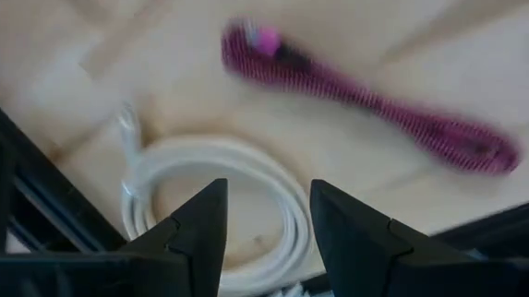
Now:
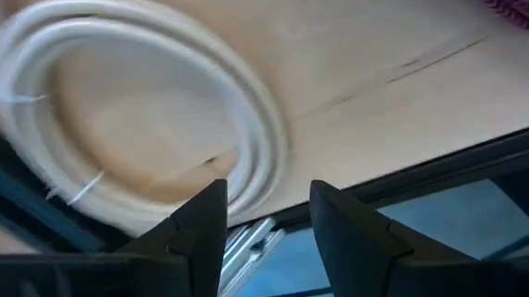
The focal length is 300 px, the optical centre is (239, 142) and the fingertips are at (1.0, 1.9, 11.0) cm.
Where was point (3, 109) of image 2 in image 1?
[124, 205]
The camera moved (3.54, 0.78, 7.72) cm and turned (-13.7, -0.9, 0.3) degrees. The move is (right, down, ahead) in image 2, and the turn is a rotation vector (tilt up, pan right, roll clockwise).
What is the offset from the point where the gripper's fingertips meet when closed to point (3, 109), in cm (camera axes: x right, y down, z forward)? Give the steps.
In image 1: (124, 205)
Lens distortion: small
Corrected for the turn = (124, 205) rotated by (13.7, 0.9, -0.3) degrees = (132, 133)
Disparity in x = 132 - 3 = 129 px
Pixels from centre = 132 - 239 = -107 px
Depth = (focal length * move right - pixels from centre * move ahead) / disparity = (300 * 3.54 - (-107) * 7.72) / 129 = (1062 - (-826.04)) / 129 = 1888.04 / 129 = 14.6 cm
Right of the camera ~ -11.6 cm
Down from the camera ~ -1.7 cm
Offset = (right, down, depth) - fingertips = (-11.6, -1.7, 14.6) - (1.0, 1.9, 11.0) = (-12.6, -3.6, 3.6) cm
Between the fingers? no
